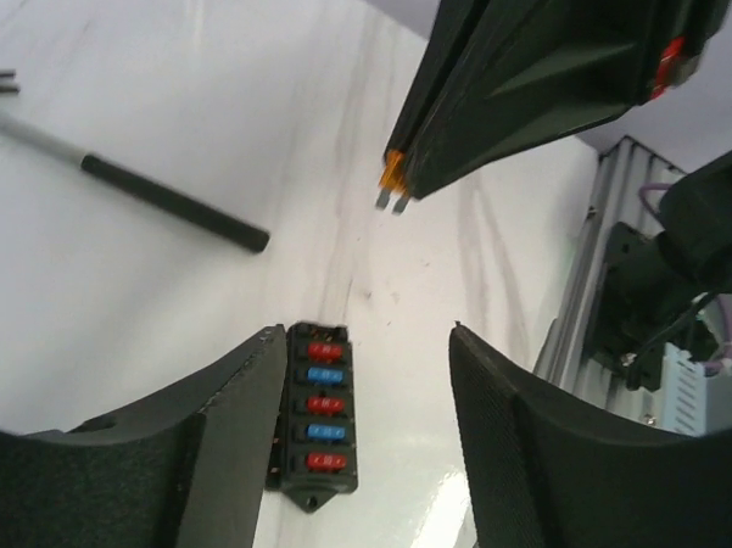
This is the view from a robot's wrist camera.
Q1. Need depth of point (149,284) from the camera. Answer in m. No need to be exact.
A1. 0.30 m

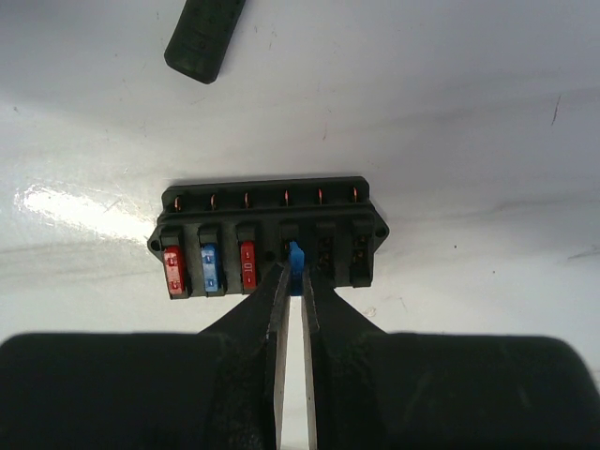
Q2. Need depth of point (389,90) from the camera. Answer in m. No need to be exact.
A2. 0.16 m

